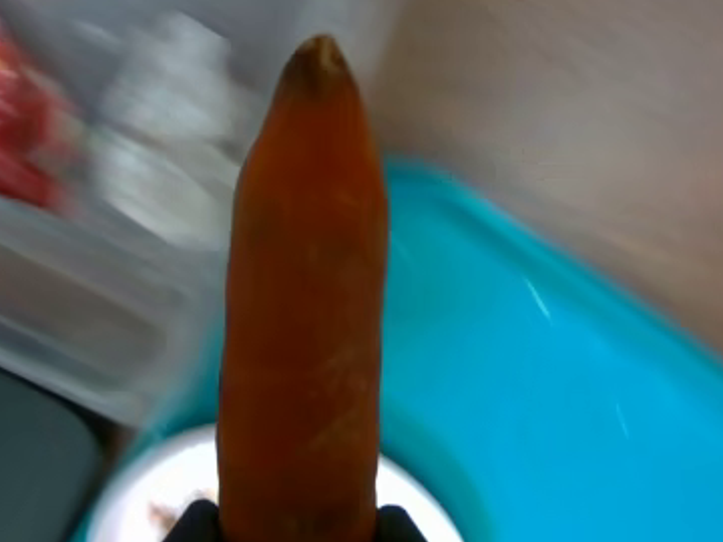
- Could you estimate how far the point at (631, 394) is from the camera?
- 28.5 cm
- If you stretched a string from the point at (631, 394) straight to the point at (456, 462), how long would it be?
- 7.9 cm
- Distance of the point at (209, 27) from the lens?
- 25.7 cm
- what is distance of the point at (185, 538) to the camera
- 7.6 cm
- Find the distance between the point at (575, 422) and the camera.
- 28.8 cm
- How much distance separates the camera from the point at (456, 462)?
- 29.5 cm
